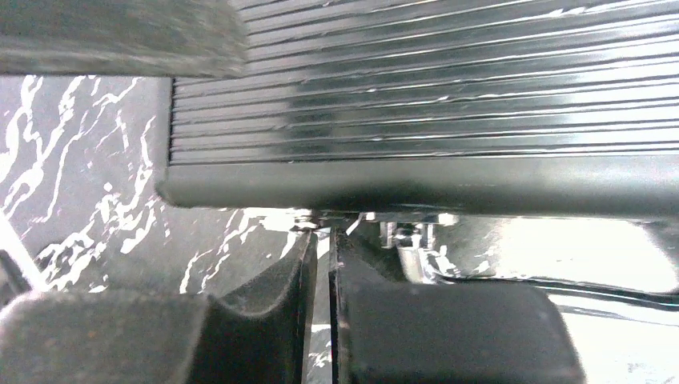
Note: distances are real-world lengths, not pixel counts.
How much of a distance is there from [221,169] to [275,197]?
0.023 metres

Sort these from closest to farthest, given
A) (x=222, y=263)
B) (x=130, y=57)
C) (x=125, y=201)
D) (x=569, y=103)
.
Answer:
(x=130, y=57) → (x=569, y=103) → (x=222, y=263) → (x=125, y=201)

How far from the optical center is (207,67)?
7.6 centimetres

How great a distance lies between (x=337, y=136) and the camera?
0.107 metres

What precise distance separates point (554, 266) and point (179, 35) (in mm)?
150

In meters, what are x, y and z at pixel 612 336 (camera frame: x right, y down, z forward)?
(0.103, 0.053, 0.130)

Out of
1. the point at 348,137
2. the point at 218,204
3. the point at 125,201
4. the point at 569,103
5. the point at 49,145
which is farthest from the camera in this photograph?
the point at 49,145

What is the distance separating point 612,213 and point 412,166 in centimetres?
5.0

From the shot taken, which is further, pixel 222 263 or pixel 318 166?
pixel 222 263

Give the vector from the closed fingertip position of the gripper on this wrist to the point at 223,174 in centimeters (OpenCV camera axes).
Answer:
(-3.3, -2.5, -2.9)

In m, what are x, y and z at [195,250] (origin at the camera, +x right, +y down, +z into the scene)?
(-0.085, 0.033, 0.204)

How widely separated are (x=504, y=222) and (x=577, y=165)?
6.6cm

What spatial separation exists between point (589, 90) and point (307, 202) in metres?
0.082

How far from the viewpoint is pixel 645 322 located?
0.398ft

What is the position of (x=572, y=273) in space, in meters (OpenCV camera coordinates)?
(0.092, 0.031, 0.136)

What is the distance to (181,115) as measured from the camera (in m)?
0.130

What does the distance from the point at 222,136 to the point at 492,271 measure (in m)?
0.121

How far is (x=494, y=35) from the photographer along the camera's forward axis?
0.093 m

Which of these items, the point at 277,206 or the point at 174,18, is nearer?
the point at 174,18

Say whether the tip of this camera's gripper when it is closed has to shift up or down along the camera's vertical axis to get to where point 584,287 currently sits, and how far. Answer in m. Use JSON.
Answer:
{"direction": "down", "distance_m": 0.018}

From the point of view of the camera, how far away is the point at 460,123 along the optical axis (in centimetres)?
9.4

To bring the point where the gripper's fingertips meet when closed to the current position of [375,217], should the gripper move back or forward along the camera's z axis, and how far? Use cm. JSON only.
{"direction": "back", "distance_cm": 3.9}

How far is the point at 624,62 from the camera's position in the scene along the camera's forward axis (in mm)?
82

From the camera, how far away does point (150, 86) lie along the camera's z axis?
0.741ft

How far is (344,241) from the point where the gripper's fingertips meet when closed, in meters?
0.025

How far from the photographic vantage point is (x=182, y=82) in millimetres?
131
